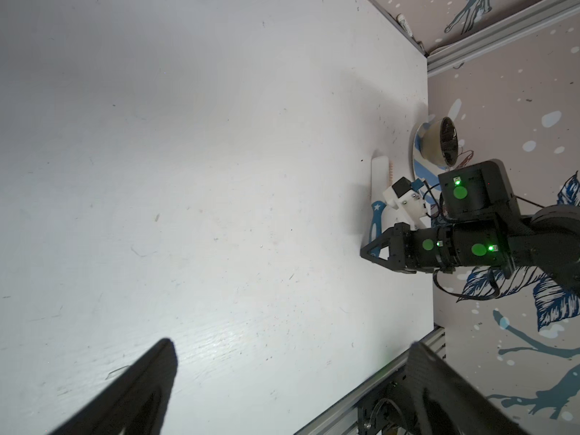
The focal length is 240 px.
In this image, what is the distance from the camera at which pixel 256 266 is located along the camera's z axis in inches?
12.39

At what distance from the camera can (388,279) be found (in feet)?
1.706

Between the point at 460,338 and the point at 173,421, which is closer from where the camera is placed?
the point at 173,421

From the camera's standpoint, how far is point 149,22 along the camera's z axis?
0.241 metres

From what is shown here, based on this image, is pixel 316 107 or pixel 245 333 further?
pixel 316 107

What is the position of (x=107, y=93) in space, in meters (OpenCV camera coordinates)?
(-0.164, -0.104, 0.219)

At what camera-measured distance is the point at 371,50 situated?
49.6 cm

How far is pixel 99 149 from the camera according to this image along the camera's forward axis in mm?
216

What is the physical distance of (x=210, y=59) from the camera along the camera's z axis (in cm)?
28.0

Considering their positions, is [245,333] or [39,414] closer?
[39,414]

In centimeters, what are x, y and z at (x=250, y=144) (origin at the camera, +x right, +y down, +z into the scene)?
(-5.1, -8.8, 31.1)

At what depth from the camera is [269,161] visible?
1.081 ft

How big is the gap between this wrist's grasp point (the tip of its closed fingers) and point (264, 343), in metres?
0.251

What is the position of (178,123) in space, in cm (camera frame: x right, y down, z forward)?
(-11.7, -9.3, 25.7)

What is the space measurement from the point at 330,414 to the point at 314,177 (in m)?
0.360

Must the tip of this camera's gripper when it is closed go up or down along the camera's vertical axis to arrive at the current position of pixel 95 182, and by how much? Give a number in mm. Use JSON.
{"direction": "up", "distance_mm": 77}

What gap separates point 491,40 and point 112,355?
949 millimetres

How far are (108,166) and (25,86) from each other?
0.239 feet

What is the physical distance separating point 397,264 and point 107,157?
1.241ft

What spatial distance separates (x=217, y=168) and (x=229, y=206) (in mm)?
44

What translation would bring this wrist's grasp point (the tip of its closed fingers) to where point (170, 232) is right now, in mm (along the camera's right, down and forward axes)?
(-123, -34, 155)

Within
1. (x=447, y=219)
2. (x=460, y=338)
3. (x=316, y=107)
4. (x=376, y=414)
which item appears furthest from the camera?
(x=460, y=338)

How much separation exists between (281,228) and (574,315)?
671mm

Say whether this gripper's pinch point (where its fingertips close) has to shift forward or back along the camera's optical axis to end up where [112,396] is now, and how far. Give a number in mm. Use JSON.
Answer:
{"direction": "back", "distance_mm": 28}

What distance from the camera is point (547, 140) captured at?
0.541 metres

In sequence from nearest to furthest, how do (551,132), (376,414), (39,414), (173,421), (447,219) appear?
(39,414) → (173,421) → (447,219) → (376,414) → (551,132)

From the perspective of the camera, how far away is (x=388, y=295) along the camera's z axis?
1.701 ft
